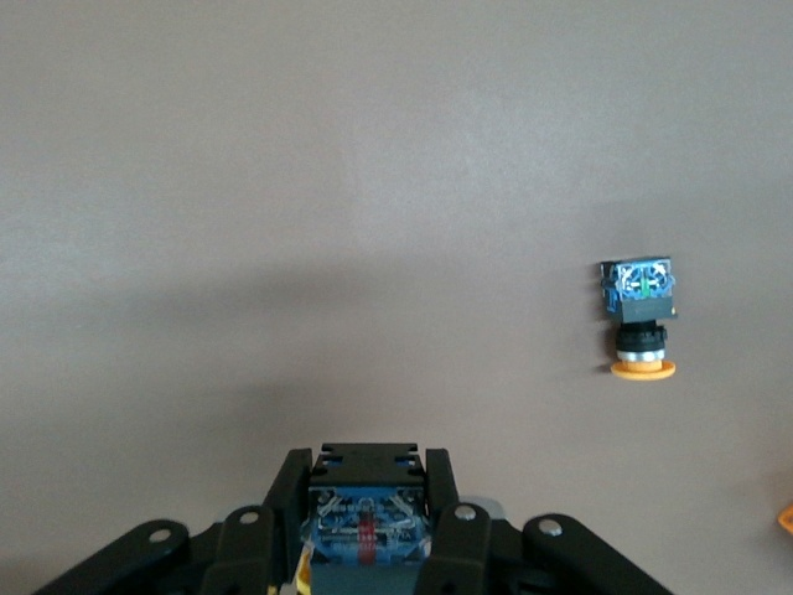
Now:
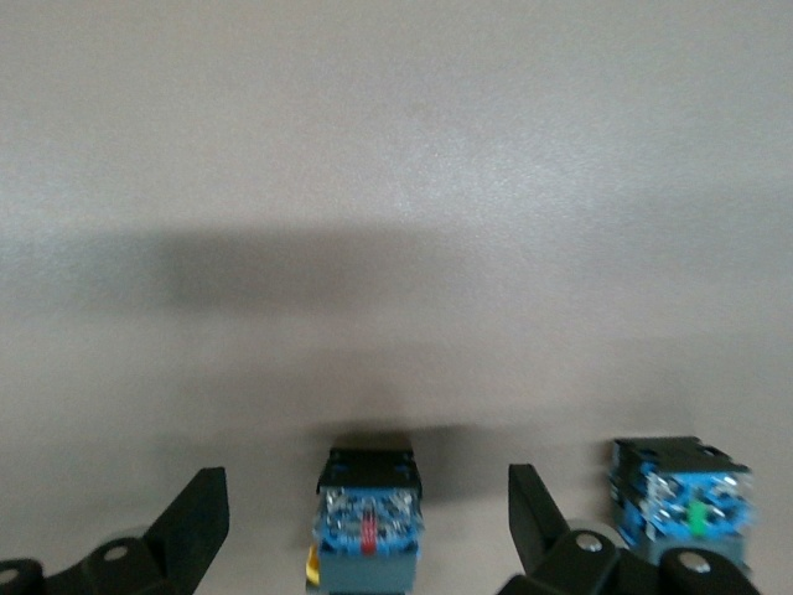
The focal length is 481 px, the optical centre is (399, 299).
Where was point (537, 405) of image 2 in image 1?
[554, 246]
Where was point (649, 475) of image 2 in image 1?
[618, 268]
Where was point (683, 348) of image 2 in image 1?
[634, 206]
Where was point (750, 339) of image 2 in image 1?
[672, 196]
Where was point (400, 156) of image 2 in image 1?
[468, 114]
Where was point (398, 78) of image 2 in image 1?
[464, 72]
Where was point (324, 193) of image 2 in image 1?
[429, 138]
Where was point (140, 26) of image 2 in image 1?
[328, 59]
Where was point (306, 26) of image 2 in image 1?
[414, 50]
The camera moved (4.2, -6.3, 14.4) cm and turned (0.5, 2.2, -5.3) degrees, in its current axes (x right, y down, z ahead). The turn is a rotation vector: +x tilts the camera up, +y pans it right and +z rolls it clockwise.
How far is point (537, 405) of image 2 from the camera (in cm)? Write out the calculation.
Same point in image 1: (554, 246)
Lens distortion: small
With the camera's turn undone = (554, 246) rotated by (-0.5, -2.2, 5.3) degrees = (538, 264)
Disparity in y = 264 - 405 = -141 px
Pixels from centre = 264 - 299 = -35 px
Depth = (focal length * move down - pixels from centre * move ahead) / disparity = (481 * (-6.3) - (-35) * 14.4) / (-141) = (-3030.3 - (-504)) / (-141) = -2526.3 / (-141) = 17.9 cm
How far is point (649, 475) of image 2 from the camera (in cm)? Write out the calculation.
Same point in image 1: (618, 268)
Lens distortion: small
With the camera's turn undone = (618, 268) rotated by (-0.5, -2.2, 5.3) degrees = (598, 292)
Disparity in y = 292 - 475 = -183 px
Pixels from centre = 292 - 299 = -7 px
Depth = (focal length * move down - pixels from centre * move ahead) / disparity = (481 * (-6.3) - (-7) * 14.4) / (-183) = (-3030.3 - (-100.8)) / (-183) = -2929.5 / (-183) = 16.0 cm
